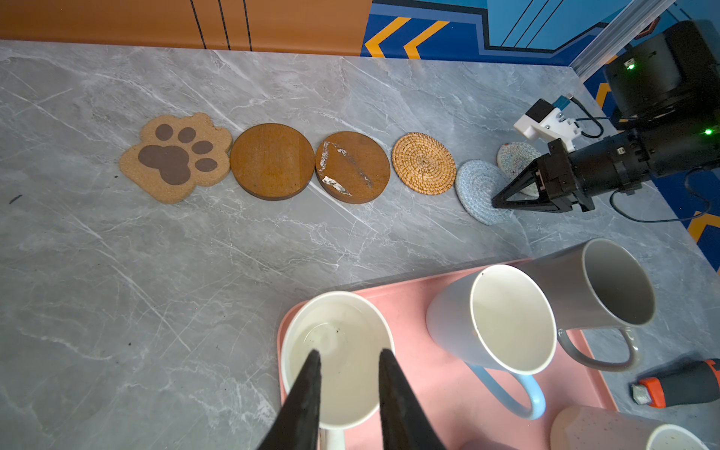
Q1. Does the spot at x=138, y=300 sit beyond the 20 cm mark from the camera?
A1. Yes.

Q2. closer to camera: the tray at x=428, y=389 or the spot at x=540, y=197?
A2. The tray at x=428, y=389.

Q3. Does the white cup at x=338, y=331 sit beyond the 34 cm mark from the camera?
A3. No.

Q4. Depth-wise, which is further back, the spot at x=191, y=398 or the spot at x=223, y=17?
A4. The spot at x=223, y=17.

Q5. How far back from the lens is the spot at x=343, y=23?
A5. 44.2 cm.

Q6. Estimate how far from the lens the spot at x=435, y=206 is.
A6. 37.5 cm.

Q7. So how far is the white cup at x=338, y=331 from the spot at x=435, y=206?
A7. 21.7 cm.

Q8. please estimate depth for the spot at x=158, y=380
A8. 23.6 cm.

